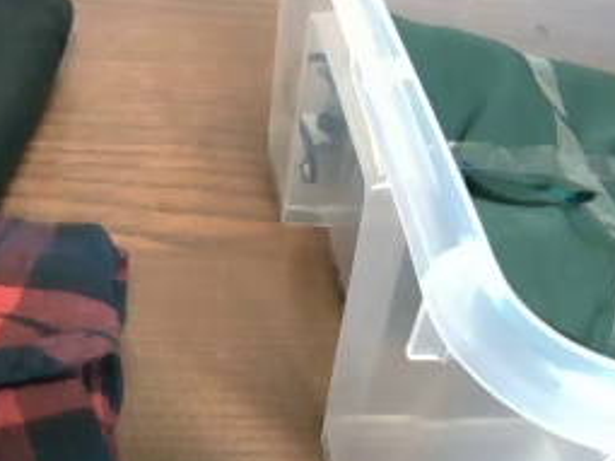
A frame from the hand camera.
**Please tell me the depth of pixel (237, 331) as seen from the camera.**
It's about 29.1 centimetres away.

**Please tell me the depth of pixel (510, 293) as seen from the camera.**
It's about 14.5 centimetres away.

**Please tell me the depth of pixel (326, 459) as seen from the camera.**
It's about 25.8 centimetres away.

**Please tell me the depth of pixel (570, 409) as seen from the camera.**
It's about 13.5 centimetres away.

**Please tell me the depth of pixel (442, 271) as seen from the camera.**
It's about 14.8 centimetres away.

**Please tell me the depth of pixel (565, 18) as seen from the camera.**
It's about 36.6 centimetres away.

